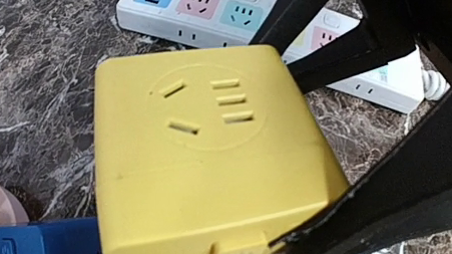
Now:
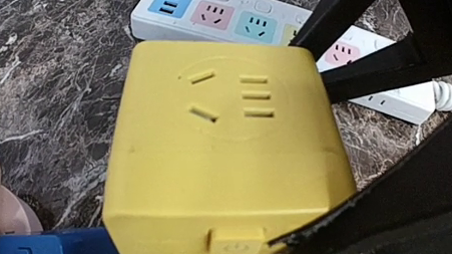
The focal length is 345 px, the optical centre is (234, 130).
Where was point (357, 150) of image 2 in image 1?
[344, 139]
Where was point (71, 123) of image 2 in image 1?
[57, 115]
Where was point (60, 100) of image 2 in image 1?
[47, 92]
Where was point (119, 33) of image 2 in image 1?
[106, 24]
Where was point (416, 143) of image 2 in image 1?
[404, 132]
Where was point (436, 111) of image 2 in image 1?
[425, 100]
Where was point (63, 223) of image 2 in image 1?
[49, 214]
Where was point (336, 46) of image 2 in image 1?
[323, 35]
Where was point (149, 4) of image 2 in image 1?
out of view
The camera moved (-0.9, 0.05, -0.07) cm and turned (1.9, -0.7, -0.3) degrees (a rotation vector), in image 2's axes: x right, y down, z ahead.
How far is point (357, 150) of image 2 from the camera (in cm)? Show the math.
Same point in image 1: (344, 139)
Lens distortion: too large to triangulate
Depth by eye ≈ 28.9 cm
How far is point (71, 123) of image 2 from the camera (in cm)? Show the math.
Same point in image 1: (57, 115)
Lens distortion: too large to triangulate
Depth by eye ≈ 26.4 cm
